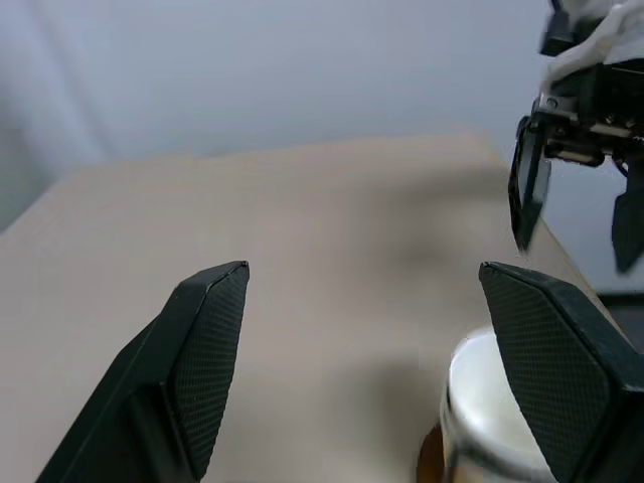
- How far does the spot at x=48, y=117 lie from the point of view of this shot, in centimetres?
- roughly 85.2 cm
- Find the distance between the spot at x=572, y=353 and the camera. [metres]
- roughly 0.065 m
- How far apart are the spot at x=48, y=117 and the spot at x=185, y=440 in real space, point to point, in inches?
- roughly 40.1 in
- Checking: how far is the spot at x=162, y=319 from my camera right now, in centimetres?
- roughly 6.8 cm
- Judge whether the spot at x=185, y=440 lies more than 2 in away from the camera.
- yes
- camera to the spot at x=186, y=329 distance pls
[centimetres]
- roughly 6.5 cm
